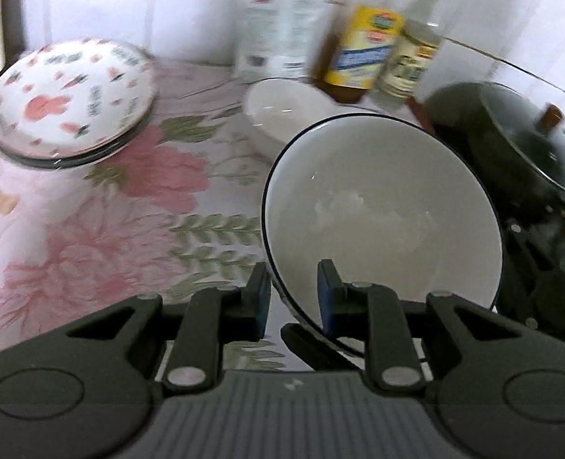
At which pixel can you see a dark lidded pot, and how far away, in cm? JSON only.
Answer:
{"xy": [522, 148], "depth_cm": 43.4}

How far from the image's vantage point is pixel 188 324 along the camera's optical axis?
0.08m

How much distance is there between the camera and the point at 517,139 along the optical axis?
44.2cm

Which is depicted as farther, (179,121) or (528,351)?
(179,121)

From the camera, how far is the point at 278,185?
0.16 m

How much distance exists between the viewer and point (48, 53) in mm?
351

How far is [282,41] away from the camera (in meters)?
0.44

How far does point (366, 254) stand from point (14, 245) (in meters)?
0.31

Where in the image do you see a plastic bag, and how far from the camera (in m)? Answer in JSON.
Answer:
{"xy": [277, 31], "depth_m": 0.424}

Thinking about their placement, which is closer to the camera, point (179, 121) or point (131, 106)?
point (131, 106)

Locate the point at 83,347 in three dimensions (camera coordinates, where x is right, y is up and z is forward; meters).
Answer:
(-0.043, -0.027, 0.068)

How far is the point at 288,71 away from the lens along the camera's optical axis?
1.539ft

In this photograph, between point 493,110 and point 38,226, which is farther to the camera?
point 493,110

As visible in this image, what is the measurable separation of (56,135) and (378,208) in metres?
0.33

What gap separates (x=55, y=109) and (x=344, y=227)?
0.35m

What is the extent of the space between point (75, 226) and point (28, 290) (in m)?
0.08

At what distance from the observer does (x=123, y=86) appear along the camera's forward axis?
1.245 ft

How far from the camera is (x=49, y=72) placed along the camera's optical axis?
0.36 meters

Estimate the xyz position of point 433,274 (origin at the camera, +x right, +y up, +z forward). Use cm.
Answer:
(7.9, -2.5, 18.1)
